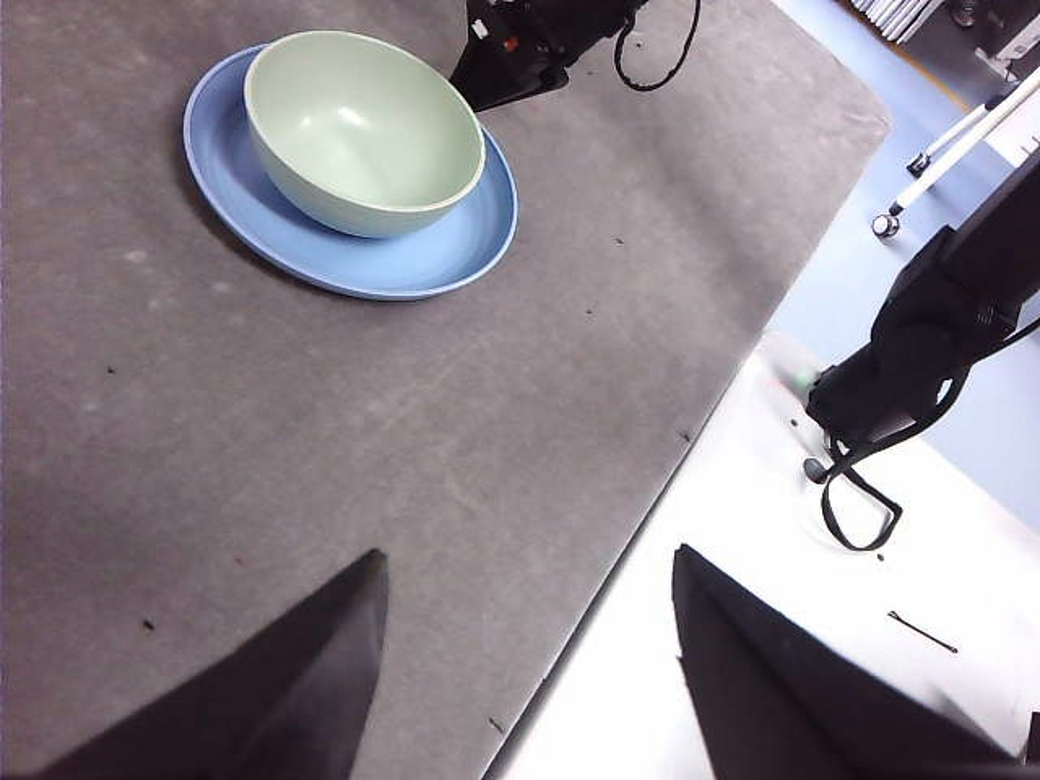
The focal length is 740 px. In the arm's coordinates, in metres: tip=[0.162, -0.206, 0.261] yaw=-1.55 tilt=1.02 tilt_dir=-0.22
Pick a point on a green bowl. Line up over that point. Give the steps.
Green bowl: at (361, 132)
Where the gripper would land: (332, 779)
Gap right in the image: about -0.041 m (as if seen from straight overhead; perspective puts the point's pixel right of the landing spot)
Gap up in the image: about 0.376 m
Image right, in the arm's axes = (cos(yaw), sin(yaw)) = (cos(-1.55), sin(-1.55)) = (0.021, -1.000)
Image up, in the arm's axes = (-sin(yaw), cos(yaw)) = (1.000, 0.021)
Move = gap right * image right + gap up * image up = -0.041 * (0.021, -1.000) + 0.376 * (1.000, 0.021) = (0.375, 0.049) m
Target = tip + move = (0.162, -0.206) + (0.375, 0.049) = (0.537, -0.157) m
Distance to move = sqrt(0.375^2 + 0.049^2) = 0.378 m
Already lined up (within 0.02 m)? 0.378 >= 0.02, so no
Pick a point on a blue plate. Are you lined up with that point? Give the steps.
Blue plate: at (392, 268)
Where the gripper would land: (332, 779)
Gap right in the image: about -0.008 m (as if seen from straight overhead; perspective puts the point's pixel right of the landing spot)
Gap up in the image: about 0.273 m
Image right, in the arm's axes = (cos(yaw), sin(yaw)) = (cos(-1.55), sin(-1.55)) = (0.021, -1.000)
Image up, in the arm's axes = (-sin(yaw), cos(yaw)) = (1.000, 0.021)
Move = gap right * image right + gap up * image up = -0.008 * (0.021, -1.000) + 0.273 * (1.000, 0.021) = (0.273, 0.014) m
Target = tip + move = (0.162, -0.206) + (0.273, 0.014) = (0.435, -0.192) m
Distance to move = sqrt(0.273^2 + 0.014^2) = 0.273 m
Lined up (within 0.02 m)? 0.273 >= 0.02, so no
